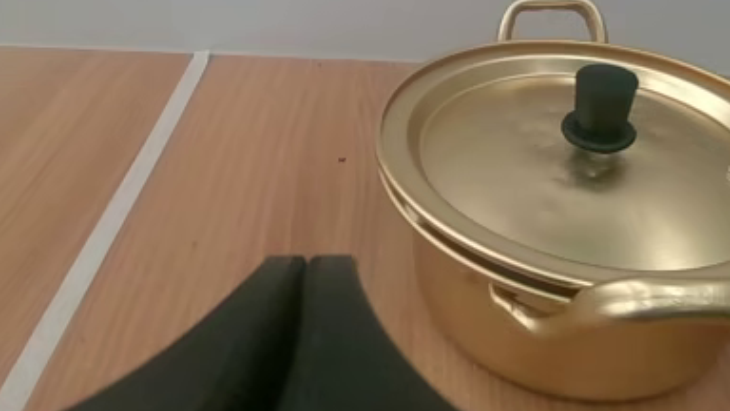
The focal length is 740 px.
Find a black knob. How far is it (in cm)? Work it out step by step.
Pixel: (599, 128)
Opposite edges: (598, 153), (602, 63)
Apparent size = √((602 − 598)² + (153 − 63)²) = 90 px
Physical size ≈ 3.4 cm
Depth = focal length × physical size / apparent size = 740 × 3.4 / 90 = 28.0 cm
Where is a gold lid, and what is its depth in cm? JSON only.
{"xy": [721, 191], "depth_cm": 26.7}
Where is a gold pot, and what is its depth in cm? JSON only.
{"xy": [613, 206], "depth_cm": 25.7}
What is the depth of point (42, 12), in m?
0.50
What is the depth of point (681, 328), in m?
0.23
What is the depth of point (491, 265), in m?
0.24
